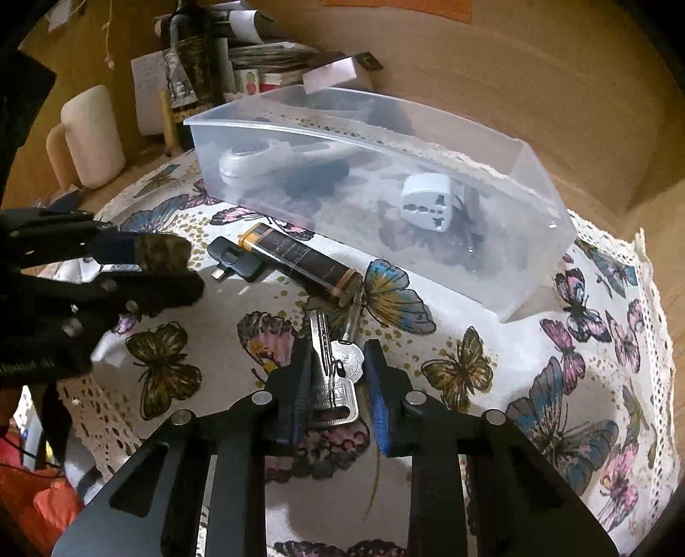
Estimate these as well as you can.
Operator: Checking: how far is point 400,222 from my camera right now (cm)? Roughly is fine.
Robot: 13
Operator: Based on this photo, what's the distance between point 259,260 and point 500,235 (cm)? Roughly is fine.
Robot: 13
Operator: Report the depth value at point 228,316. (in cm) Roughly is fine.
Robot: 13
